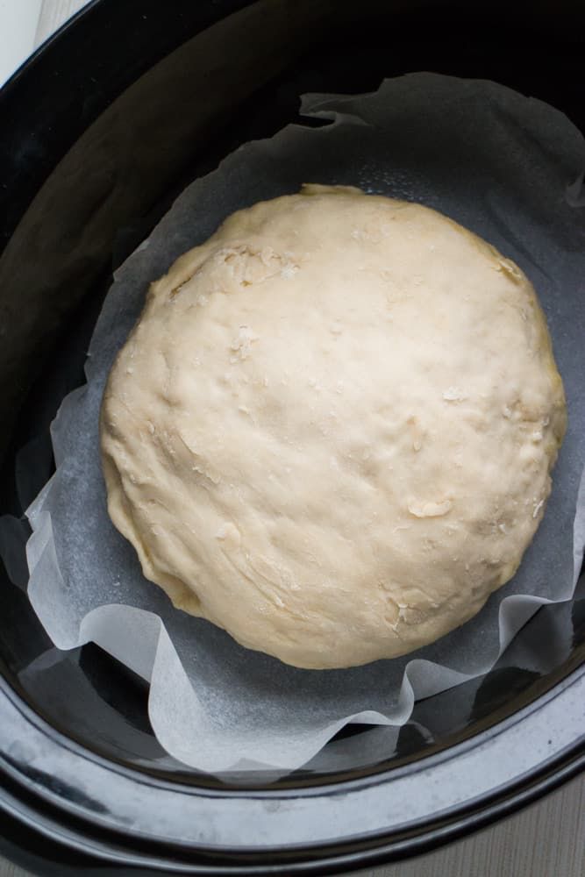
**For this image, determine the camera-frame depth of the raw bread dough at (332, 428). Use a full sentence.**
The raw bread dough at (332, 428) appears at a camera distance of 606 millimeters.

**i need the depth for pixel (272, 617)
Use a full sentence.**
Seen from the camera, pixel (272, 617) lies at a depth of 622 millimeters.

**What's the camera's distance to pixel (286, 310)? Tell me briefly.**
Along the camera's viewing axis, pixel (286, 310) is 622 millimeters out.

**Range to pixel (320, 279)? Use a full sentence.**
Seen from the camera, pixel (320, 279) lies at a depth of 627 millimeters.

